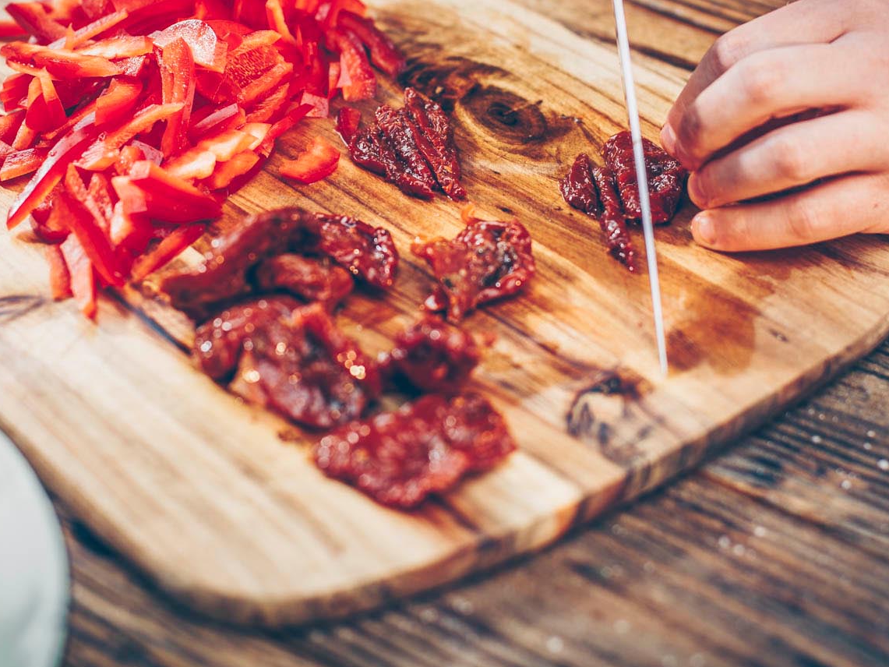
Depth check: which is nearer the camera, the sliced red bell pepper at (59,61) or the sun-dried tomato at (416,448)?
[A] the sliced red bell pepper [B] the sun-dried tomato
[B]

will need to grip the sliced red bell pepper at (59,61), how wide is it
11 millimeters.

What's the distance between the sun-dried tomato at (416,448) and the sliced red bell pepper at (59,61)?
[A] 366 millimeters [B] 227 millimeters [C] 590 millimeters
[B]

